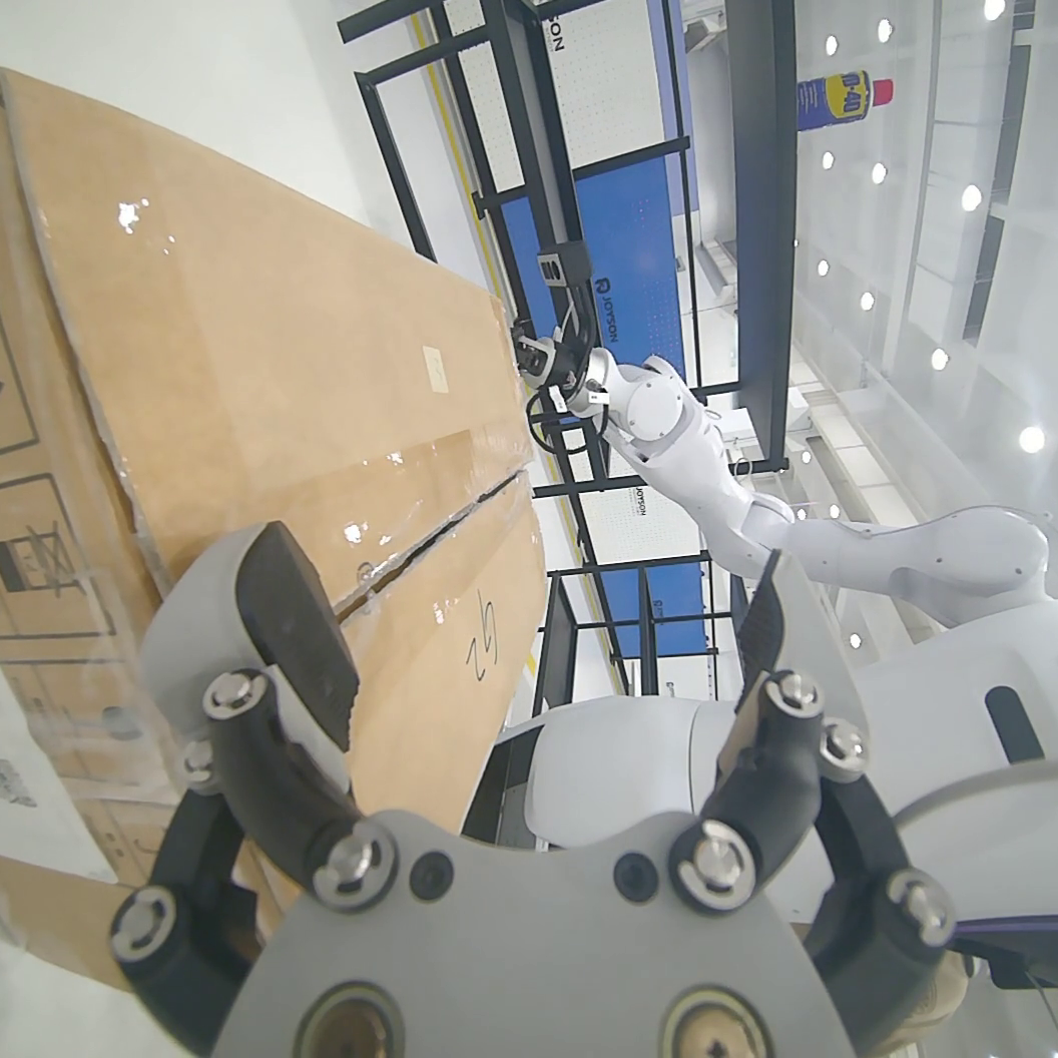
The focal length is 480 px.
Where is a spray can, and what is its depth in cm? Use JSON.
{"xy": [843, 97], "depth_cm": 62.1}
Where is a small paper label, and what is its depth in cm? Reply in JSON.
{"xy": [433, 358], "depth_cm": 21.8}
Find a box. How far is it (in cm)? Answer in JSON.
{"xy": [170, 351], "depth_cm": 9.0}
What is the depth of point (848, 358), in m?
5.172
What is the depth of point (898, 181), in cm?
413.8
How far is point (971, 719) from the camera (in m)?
0.362
